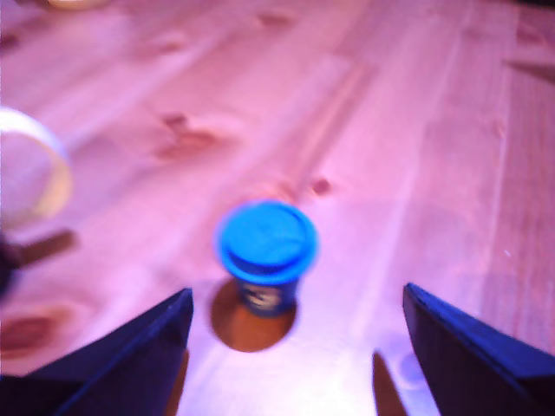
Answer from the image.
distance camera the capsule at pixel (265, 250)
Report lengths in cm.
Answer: 13.2
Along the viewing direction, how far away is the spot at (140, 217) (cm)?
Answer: 19.7
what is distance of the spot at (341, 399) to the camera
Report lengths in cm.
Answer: 14.0
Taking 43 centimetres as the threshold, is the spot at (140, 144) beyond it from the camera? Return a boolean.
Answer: False
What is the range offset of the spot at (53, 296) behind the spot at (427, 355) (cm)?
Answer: 5.3
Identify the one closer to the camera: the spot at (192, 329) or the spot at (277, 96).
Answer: spot at (192, 329)
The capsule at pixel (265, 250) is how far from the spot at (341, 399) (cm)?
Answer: 6.0
